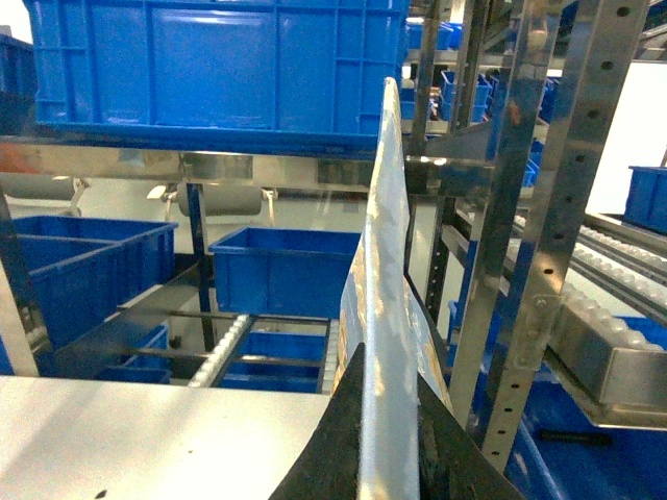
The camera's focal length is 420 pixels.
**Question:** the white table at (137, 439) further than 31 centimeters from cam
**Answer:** yes

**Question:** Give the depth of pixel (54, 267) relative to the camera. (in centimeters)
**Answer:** 75.6 centimeters

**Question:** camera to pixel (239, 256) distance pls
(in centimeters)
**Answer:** 99.9 centimeters

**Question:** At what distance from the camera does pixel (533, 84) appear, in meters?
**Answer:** 0.483 meters

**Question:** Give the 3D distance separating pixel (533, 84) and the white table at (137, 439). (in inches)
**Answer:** 25.7 inches

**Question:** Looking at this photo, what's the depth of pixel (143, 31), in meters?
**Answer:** 0.442 meters

